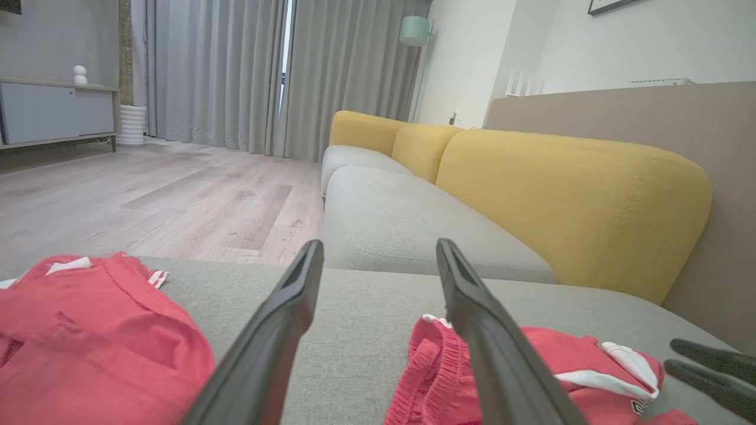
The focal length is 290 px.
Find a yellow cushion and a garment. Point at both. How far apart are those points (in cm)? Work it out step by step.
Yellow cushion: at (602, 202), depth: about 68.5 cm
Garment: at (108, 362), depth: about 17.3 cm
Difference across the image: about 72.6 cm
Depth difference = 68.5 - 17.3 = 51.2 cm
Distance = sqrt(difference across the image^2 + depth difference^2) = sqrt(72.6^2 + 51.2^2) = 88.8 cm
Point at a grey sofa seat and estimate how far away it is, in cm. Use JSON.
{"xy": [350, 362], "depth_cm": 25.9}
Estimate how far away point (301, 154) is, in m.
3.46
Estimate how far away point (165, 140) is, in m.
3.08
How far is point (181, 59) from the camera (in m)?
2.93
